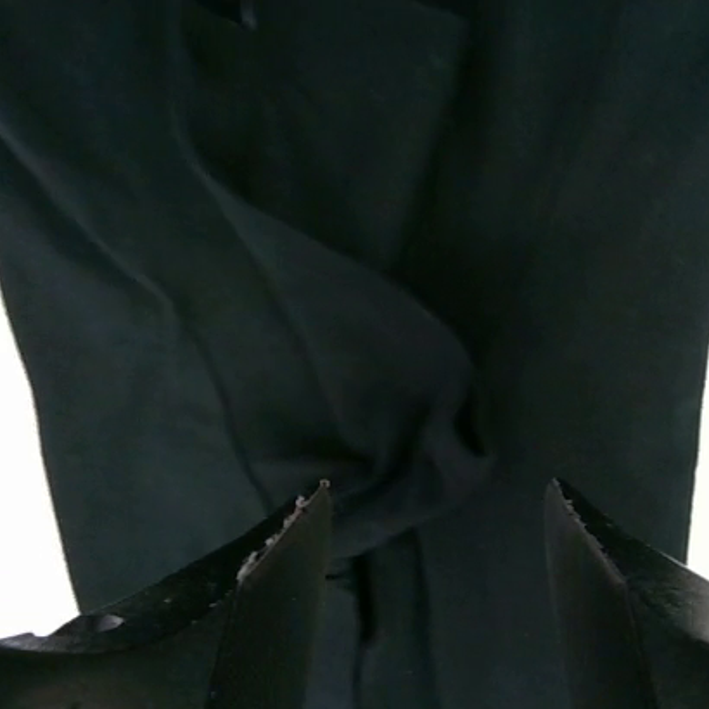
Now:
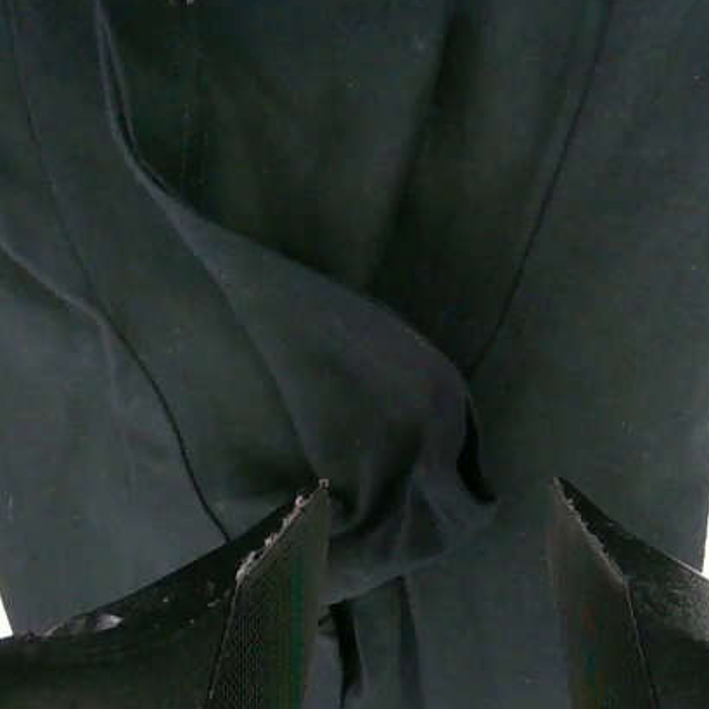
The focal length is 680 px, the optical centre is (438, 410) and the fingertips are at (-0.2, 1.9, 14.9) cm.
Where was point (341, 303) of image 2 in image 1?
[366, 285]
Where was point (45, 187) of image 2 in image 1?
[124, 182]
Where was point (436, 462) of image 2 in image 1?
[448, 426]
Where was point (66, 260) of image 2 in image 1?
[138, 244]
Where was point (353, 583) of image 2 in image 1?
[371, 536]
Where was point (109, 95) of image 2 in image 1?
[178, 105]
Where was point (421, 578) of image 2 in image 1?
[431, 530]
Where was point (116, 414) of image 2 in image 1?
[172, 382]
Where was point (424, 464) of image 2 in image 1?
[438, 428]
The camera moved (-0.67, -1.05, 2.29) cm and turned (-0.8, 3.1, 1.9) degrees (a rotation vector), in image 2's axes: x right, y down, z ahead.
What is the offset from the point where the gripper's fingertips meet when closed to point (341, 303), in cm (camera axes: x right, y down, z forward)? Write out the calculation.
Same point in image 1: (366, 285)
Lens distortion: small
With the camera's turn undone = (366, 285) rotated by (0.8, -3.1, -1.9) degrees = (324, 277)
Parallax in y = 277 - 303 = -26 px
Pixels from centre = 277 - 410 = -133 px
Depth = (focal length · move down - pixels from centre · move ahead) / parallax = (680 · (-1.05) - (-133) · 2.29) / (-26) = (-714 - (-304.57)) / (-26) = -409.43 / (-26) = 15.7 cm
Right of the camera = (x - centre x) · depth / focal length = (341 - 438) · 15.7 / 680 = -2.2 cm
Down from the camera = (y - centre y) · depth / focal length = (303 - 410) · 15.7 / 680 = -2.5 cm
Offset = (right, down, depth) - fingertips = (-2.2, -2.5, 15.7) - (-0.2, 1.9, 14.9) = (-2.0, -4.4, 0.8) cm
Is that point where the fingertips would close? no
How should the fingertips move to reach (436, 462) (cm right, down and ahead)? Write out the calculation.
Same point in image 1: (448, 426)
Lens distortion: small
With the camera's turn undone = (448, 426) rotated by (0.8, -3.1, -1.9) degrees = (412, 417)
Parallax in y = 417 - 462 = -45 px
Pixels from centre = 417 - 410 = 7 px
Depth = (focal length · move down - pixels from centre · move ahead) / parallax = (680 · (-1.05) - 7 · 2.29) / (-45) = (-714 - 16.03) / (-45) = -730.03 / (-45) = 16.2 cm
Right of the camera = (x - centre x) · depth / focal length = (436 - 438) · 16.2 / 680 = 0.0 cm
Down from the camera = (y - centre y) · depth / focal length = (462 - 410) · 16.2 / 680 = 1.2 cm
Offset = (right, down, depth) - fingertips = (0.0, 1.2, 16.2) - (-0.2, 1.9, 14.9) = (0.2, -0.7, 1.3) cm
Is that point where the fingertips would close? maybe
